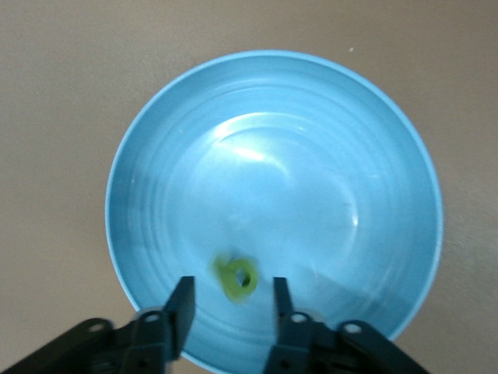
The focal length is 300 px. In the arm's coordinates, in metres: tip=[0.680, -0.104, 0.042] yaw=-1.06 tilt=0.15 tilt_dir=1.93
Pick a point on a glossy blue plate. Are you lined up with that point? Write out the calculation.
Glossy blue plate: at (358, 140)
Going straight down, the gripper lands at: (244, 279)
Offset right in the picture ≈ 0.070 m
Offset up in the picture ≈ 0.089 m
Picture right, in the arm's axes = (cos(yaw), sin(yaw)) = (cos(-1.06), sin(-1.06)) = (0.489, -0.872)
Picture up, in the arm's axes = (-sin(yaw), cos(yaw)) = (0.872, 0.489)
Move = offset right * picture right + offset up * picture up = 0.070 * (0.489, -0.872) + 0.089 * (0.872, 0.489) = (0.112, -0.018) m
Target = tip + move = (0.680, -0.104) + (0.112, -0.018) = (0.792, -0.122) m
Distance to move = sqrt(0.112^2 + (-0.018)^2) = 0.113 m
Lined up (within 0.02 m)? 0.113 >= 0.02, so no
